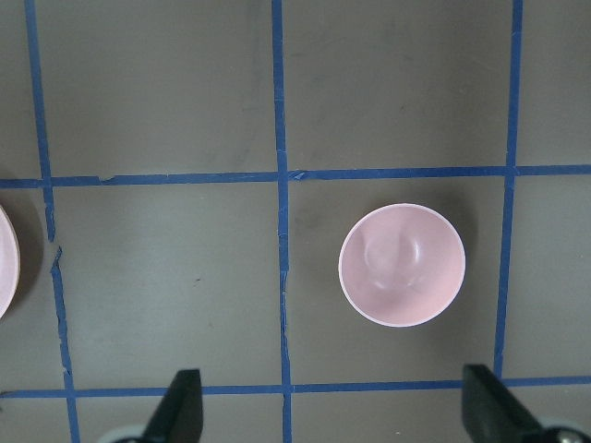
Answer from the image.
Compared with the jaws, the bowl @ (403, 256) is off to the right.
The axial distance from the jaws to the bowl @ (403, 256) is 0.289 m.
